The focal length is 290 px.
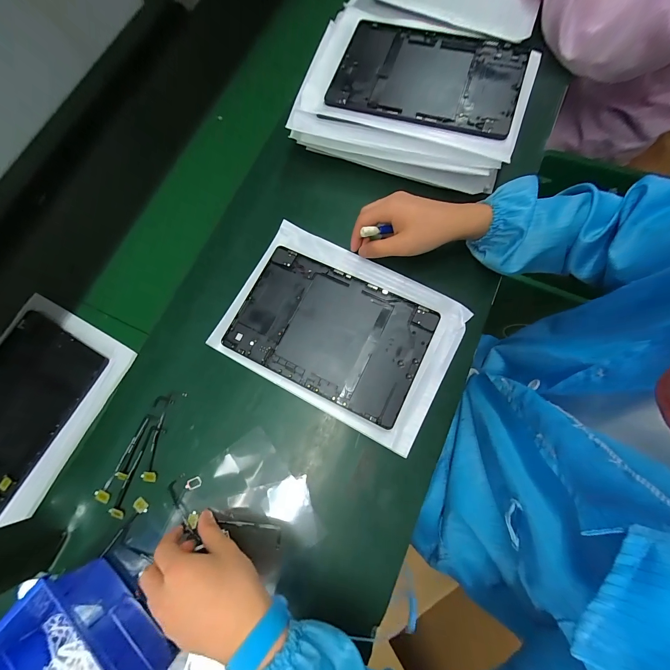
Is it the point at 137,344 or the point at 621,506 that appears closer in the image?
the point at 621,506

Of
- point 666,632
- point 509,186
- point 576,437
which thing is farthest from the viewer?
point 509,186

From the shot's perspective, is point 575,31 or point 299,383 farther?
point 575,31

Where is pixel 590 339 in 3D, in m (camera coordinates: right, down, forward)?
(0.286, 0.006, 0.328)

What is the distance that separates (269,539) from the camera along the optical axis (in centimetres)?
32.2

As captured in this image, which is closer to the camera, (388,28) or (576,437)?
(576,437)

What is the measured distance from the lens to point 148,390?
1.218 ft

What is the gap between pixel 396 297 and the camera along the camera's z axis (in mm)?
375

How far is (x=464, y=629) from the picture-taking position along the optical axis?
636mm

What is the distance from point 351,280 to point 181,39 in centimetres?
69.3

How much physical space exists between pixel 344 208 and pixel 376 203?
0.477ft

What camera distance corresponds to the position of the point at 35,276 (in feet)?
2.65

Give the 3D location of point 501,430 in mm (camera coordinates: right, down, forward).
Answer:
(192, 111, 339)

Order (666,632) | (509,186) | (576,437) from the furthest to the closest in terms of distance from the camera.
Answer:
1. (509,186)
2. (576,437)
3. (666,632)

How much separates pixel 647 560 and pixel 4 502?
23.39 inches

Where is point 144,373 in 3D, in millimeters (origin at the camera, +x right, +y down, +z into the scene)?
(-247, 50, 380)

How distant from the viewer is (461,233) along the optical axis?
332 millimetres

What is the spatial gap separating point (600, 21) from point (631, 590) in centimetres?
62.6

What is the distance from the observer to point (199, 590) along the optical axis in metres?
0.24

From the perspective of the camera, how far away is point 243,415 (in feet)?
1.17

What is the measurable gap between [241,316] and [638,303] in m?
0.43

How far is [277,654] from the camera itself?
225mm

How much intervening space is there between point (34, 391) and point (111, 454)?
0.496 ft
